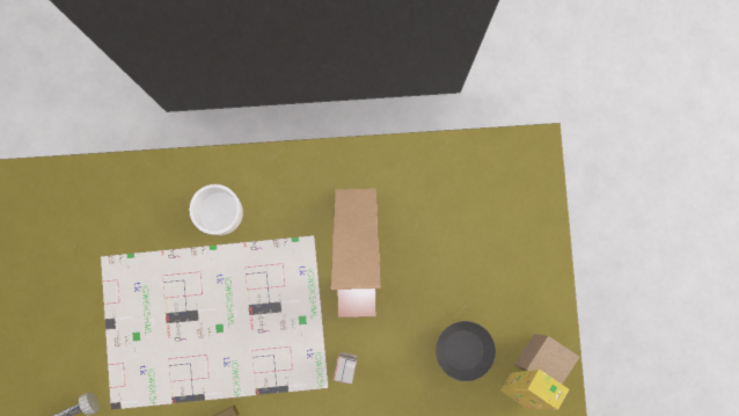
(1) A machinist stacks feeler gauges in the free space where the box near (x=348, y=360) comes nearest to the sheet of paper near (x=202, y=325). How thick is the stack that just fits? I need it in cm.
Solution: 1.4
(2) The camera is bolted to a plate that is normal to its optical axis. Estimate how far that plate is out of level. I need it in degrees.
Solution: 10
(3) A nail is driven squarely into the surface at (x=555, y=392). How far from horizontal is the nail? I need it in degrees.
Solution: 80
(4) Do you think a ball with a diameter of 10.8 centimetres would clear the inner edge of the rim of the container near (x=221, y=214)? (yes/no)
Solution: no
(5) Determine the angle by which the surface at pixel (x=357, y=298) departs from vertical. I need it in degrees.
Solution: 90
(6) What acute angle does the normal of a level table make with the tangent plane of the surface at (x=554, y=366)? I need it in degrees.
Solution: 90
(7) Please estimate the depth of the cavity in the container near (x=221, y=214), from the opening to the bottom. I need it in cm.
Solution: 2.7
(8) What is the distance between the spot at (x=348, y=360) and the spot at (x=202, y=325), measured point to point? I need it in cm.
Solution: 22.3
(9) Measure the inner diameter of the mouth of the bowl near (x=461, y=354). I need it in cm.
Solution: 7.8
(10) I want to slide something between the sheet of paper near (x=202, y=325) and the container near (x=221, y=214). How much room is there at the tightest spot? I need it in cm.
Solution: 1.4
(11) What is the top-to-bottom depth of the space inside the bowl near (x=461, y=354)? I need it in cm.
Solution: 1.5
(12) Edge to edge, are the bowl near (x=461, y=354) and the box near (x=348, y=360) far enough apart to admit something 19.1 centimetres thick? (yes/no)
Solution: no
